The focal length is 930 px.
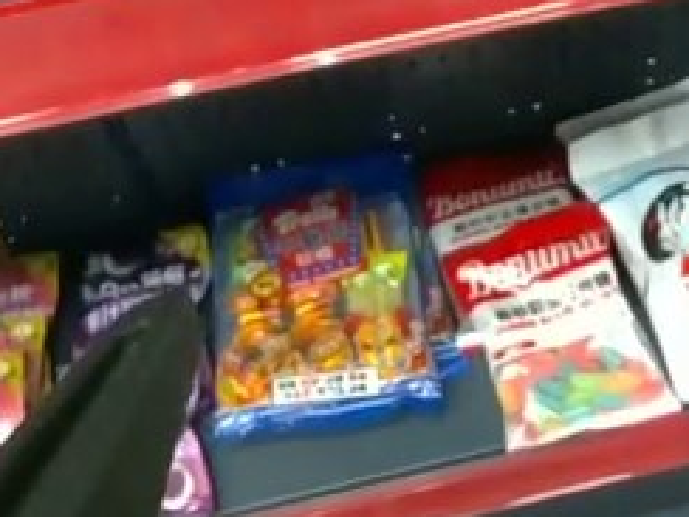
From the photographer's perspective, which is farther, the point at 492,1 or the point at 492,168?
the point at 492,168

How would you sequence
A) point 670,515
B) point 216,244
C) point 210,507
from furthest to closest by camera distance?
point 670,515, point 216,244, point 210,507

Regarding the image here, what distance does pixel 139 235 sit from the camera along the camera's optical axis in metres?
0.830

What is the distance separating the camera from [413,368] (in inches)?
26.30

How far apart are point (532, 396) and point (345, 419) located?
5.33 inches

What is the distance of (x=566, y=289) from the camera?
26.28 inches

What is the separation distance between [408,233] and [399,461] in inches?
7.37

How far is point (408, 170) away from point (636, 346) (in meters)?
0.252

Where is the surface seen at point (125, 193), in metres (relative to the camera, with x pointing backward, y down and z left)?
(-0.815, -0.050, 0.176)

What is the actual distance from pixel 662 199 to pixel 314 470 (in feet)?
1.075

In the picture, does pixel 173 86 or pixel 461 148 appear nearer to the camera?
pixel 173 86

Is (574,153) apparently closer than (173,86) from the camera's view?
No

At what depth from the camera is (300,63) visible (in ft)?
1.103

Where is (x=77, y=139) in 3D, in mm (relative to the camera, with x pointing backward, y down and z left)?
(-775, -88, 202)

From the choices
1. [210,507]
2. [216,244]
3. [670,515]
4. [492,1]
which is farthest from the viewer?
[670,515]

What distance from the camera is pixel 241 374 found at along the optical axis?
2.270 feet

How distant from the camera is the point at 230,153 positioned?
797 mm

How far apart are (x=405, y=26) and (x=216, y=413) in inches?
16.59

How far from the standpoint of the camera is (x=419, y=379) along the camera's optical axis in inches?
26.11

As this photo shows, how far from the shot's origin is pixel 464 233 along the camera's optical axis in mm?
742

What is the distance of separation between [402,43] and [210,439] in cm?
42.9

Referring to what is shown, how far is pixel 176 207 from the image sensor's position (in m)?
0.829

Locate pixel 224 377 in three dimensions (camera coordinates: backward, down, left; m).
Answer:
(-0.695, 0.088, 0.086)
